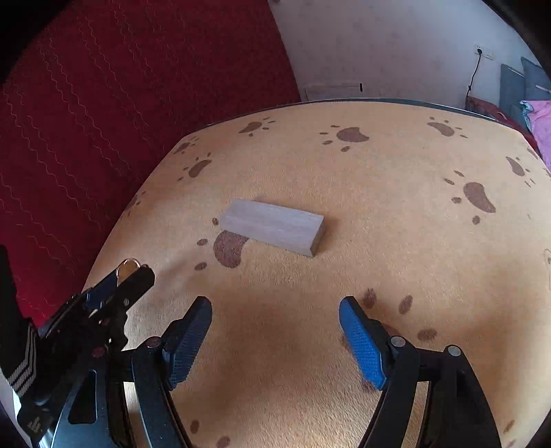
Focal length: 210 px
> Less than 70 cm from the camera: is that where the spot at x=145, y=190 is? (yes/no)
yes
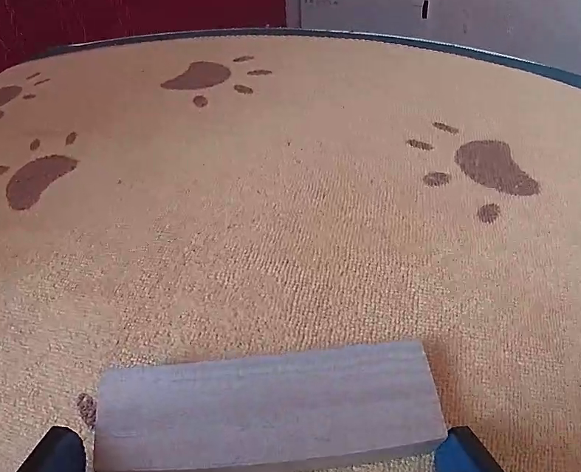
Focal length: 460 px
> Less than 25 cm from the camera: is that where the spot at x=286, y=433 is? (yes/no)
yes
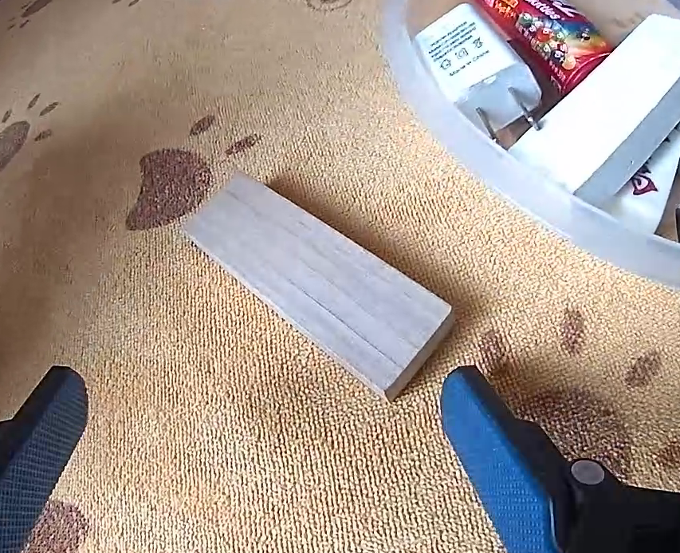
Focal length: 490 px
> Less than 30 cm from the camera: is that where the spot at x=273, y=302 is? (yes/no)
yes
